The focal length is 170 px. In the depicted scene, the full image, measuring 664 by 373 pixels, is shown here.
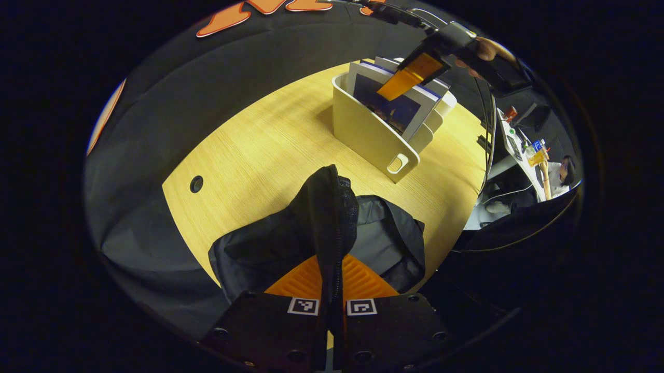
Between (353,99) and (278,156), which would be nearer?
(353,99)

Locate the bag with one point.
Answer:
[316, 233]

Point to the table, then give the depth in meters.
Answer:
[259, 151], 0.424 meters

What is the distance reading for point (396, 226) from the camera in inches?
13.22

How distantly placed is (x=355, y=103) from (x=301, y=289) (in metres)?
0.318

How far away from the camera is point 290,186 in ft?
1.298

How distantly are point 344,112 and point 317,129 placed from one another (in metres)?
0.149

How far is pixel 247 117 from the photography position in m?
0.463

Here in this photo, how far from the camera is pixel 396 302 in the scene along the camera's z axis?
63 millimetres

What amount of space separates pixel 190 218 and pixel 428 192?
696 millimetres

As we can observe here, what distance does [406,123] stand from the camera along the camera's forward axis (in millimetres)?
267

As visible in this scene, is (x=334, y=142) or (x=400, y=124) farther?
(x=334, y=142)

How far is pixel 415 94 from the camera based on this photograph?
19.7 centimetres

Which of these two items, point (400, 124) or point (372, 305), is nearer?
point (372, 305)

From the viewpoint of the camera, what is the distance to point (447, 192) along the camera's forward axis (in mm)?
405

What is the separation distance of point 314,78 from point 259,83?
24.3 cm

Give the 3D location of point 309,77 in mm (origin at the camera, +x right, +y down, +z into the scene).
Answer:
(-83, -521, 533)

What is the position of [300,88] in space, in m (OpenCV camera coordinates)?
(-0.111, -0.430, 0.509)

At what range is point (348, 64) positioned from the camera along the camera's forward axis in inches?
22.82
